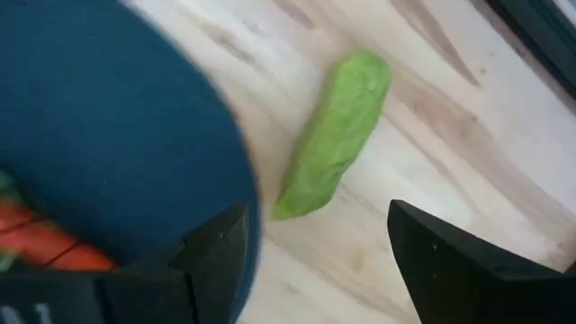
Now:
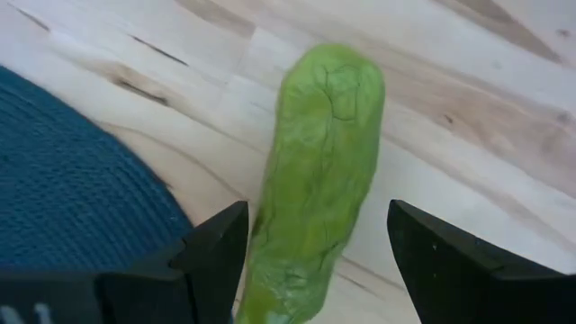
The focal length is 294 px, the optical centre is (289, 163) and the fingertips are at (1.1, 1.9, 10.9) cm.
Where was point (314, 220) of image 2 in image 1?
[341, 144]
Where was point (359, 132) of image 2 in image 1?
[373, 103]
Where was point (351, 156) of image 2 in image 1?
[366, 114]
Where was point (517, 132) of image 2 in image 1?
[448, 122]
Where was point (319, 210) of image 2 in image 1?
[344, 139]
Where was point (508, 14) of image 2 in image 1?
[456, 52]
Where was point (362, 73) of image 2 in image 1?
[381, 70]
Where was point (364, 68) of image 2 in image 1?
[383, 68]
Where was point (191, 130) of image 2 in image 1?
[260, 82]
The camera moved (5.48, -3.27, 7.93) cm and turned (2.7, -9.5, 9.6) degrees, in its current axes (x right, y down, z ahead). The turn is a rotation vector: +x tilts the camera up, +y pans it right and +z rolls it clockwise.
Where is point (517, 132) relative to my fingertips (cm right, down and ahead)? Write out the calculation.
In image 1: (448, 122)
Lens distortion: small
Without the rotation = (448, 122) rotated by (-2.7, 9.5, -9.6) degrees = (507, 99)
Shift in y = 99 - 132 = -33 px
Pixels from centre = 99 - 163 = -64 px
Depth = (focal length * move down - pixels from centre * move ahead) / shift = (294 * (-3.27) - (-64) * 7.93) / (-33) = (-961.38 - (-507.52)) / (-33) = -453.86 / (-33) = 13.8 cm
Right of the camera ≈ 10.9 cm
Down from the camera ≈ -1.5 cm
From the fingertips = (right, down, depth) - fingertips = (10.9, -1.5, 13.8) - (1.1, 1.9, 10.9) = (9.8, -3.4, 2.9) cm
Between the fingers? no
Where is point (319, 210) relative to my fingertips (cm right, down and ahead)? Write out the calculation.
In image 1: (344, 139)
Lens distortion: small
Without the rotation = (344, 139) rotated by (-2.7, 9.5, -9.6) degrees = (392, 139)
Shift in x = 392 - 319 = 73 px
Pixels from centre = 392 - 289 = 103 px
Depth = (focal length * move right - pixels from centre * move ahead) / shift = (294 * 5.48 - 103 * 7.93) / 73 = (1611.12 - 816.79) / 73 = 794.33 / 73 = 10.9 cm
Right of the camera = (x - centre x) * depth / focal length = (319 - 289) * 10.9 / 294 = 1.1 cm
Down from the camera = (y - centre y) * depth / focal length = (210 - 163) * 10.9 / 294 = 1.7 cm
From the fingertips = (right, down, depth) - fingertips = (1.1, 1.7, 10.9) - (1.1, 1.9, 10.9) = (0.0, -0.2, 0.0) cm
Between the fingers? yes
